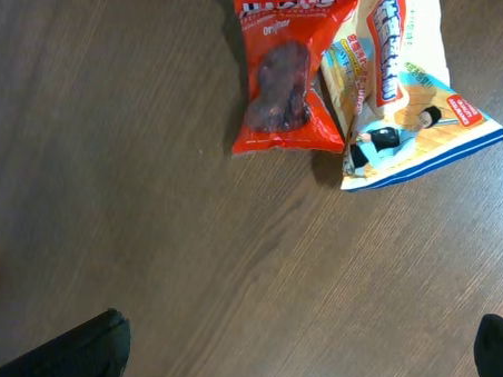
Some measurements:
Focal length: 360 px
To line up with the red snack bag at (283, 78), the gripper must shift left.
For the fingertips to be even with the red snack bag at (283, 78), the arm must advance 24.8cm.
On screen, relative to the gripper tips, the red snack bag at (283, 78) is higher.
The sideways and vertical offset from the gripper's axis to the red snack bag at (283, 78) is 1.6cm to the left and 3.8cm up.
